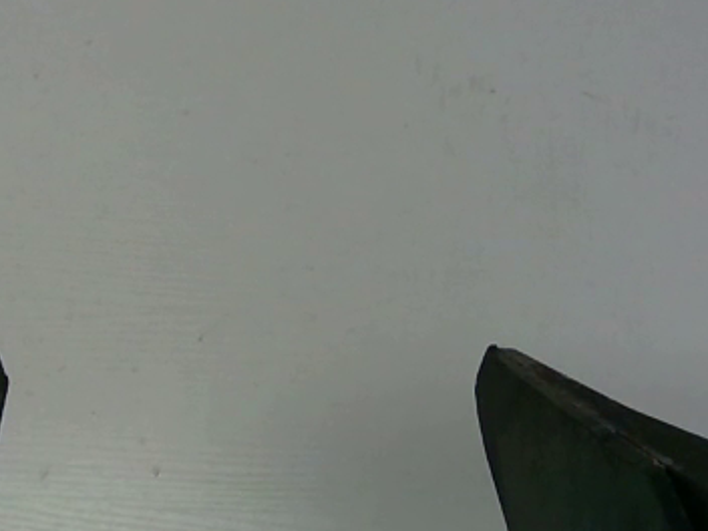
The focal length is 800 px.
**The point at (652,517) or the point at (312,9): which one is farther away from the camera?**
The point at (312,9)

**Could you estimate how far the point at (169,511) is from the camera? Roughly is fine.**
Around 352 mm

**Identify whichever of the point at (101,523) and the point at (238,182) lies farther from the camera.**
The point at (238,182)

**Which sits closer to the camera, the point at (322,427) or the point at (638,511), in this frame?**
The point at (638,511)

**Measure the straight-line distance from the point at (652,517) to the point at (101,523). Roughly is fine.**
Around 309 mm

